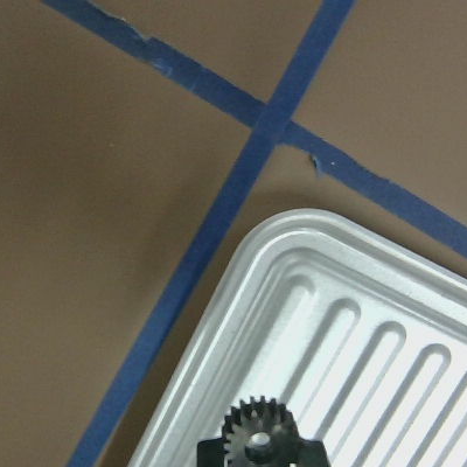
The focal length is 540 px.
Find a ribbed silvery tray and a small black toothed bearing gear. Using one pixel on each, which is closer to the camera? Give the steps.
Ribbed silvery tray: at (444, 397), depth ≈ 21.5 cm
Small black toothed bearing gear: at (259, 429), depth ≈ 16.3 cm
Compare the depths: 16.3 < 21.5
Answer: small black toothed bearing gear
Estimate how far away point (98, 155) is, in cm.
20.0
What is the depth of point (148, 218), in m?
0.204
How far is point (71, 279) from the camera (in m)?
0.209
